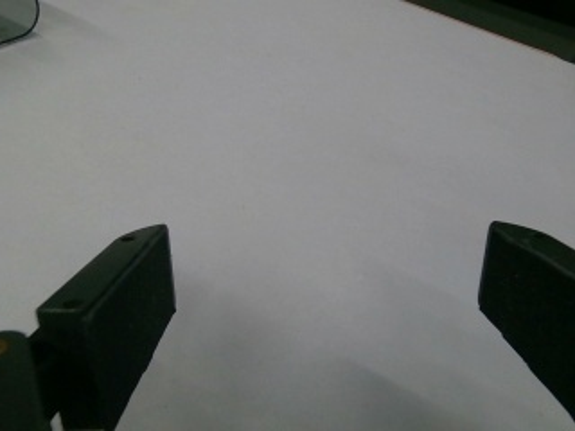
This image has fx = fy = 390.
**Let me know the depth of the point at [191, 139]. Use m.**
0.179 meters from the camera.

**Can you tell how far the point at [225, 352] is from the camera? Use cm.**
It's 11.7 centimeters away.

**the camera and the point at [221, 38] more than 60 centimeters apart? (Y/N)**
N

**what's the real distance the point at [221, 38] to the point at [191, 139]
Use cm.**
10.5 centimeters or so.

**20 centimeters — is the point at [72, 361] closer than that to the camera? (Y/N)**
Y

